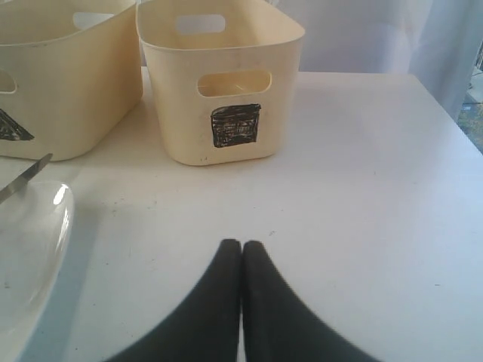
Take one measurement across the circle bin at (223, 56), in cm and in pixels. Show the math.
Physical size ≈ 15.4 cm
Edges: (151, 82), (293, 82)
Apparent size = 293 - 151 = 142 px
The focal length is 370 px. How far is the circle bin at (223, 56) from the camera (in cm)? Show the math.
Distance = focal length × physical size / apparent size = 370 × 15.4 / 142 = 40.1 cm
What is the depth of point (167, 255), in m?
0.342
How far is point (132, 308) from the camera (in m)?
0.297
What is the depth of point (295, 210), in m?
0.389
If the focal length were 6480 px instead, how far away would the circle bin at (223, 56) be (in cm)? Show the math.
Distance = focal length × physical size / apparent size = 6480 × 15.4 / 142 = 702.8 cm
